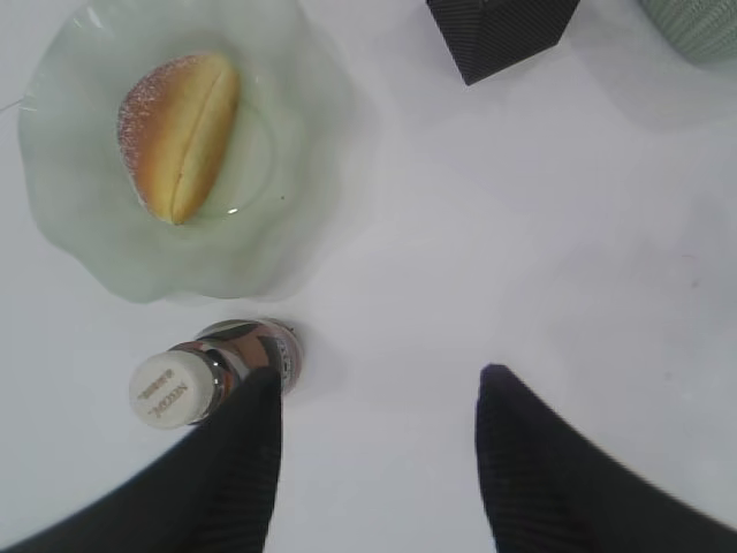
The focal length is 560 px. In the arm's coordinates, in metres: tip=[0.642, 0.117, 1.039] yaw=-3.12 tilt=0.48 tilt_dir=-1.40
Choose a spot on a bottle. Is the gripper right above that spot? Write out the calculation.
Bottle: at (182, 383)
Spot straight below the gripper: (404, 343)
Error right in the picture: about -0.089 m
Error up in the picture: about -0.009 m
Picture right, in the arm's axes = (cos(yaw), sin(yaw)) = (cos(-3.12), sin(-3.12)) = (-1.000, -0.022)
Picture up, in the arm's axes = (-sin(yaw), cos(yaw)) = (0.022, -1.000)
Move = error right * picture right + error up * picture up = -0.089 * (-1.000, -0.022) + (-0.009) * (0.022, -1.000) = (0.089, 0.011) m
Goal = tip + move = (0.642, 0.117) + (0.089, 0.011) = (0.731, 0.128) m
Length of the move = sqrt(0.089^2 + 0.011^2) = 0.090 m
Lined up (within 0.02 m)? 0.090 >= 0.02, so no
